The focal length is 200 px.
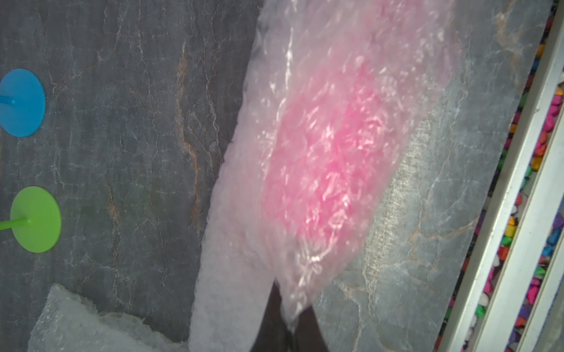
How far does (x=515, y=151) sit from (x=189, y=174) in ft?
0.944

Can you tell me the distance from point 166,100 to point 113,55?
0.258ft

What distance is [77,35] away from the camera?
0.709 ft

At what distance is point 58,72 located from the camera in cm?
22.2

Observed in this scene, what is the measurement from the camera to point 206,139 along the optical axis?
19.7 centimetres

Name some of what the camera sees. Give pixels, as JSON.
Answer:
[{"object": "film", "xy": [330, 145]}]

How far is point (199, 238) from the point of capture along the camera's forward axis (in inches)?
7.94

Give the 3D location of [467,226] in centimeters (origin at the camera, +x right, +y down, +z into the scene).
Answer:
(15.2, 4.1, 16.4)

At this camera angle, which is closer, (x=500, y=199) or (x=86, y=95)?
(x=500, y=199)

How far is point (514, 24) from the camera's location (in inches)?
6.05

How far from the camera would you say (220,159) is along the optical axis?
0.641ft

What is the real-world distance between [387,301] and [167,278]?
0.714ft

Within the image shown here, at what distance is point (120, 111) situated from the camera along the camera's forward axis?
0.693ft

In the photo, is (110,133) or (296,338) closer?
(296,338)

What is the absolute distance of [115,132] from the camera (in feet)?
0.699

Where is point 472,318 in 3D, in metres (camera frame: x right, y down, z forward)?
(0.161, 0.116, 0.168)

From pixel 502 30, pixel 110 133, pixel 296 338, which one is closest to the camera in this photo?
pixel 296 338

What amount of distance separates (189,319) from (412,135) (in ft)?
0.897
